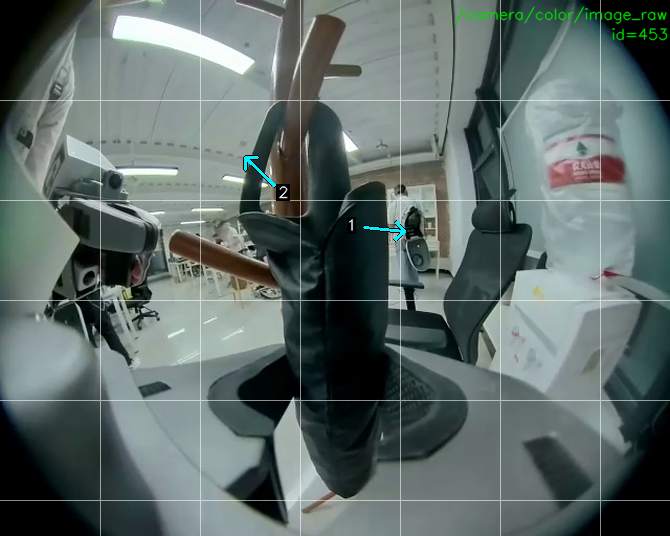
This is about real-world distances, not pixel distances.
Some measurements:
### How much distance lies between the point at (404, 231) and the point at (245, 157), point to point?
Just about 3.56 meters.

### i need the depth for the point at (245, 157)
It's 2.76 meters away.

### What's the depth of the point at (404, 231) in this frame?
2.05 meters, roughly.

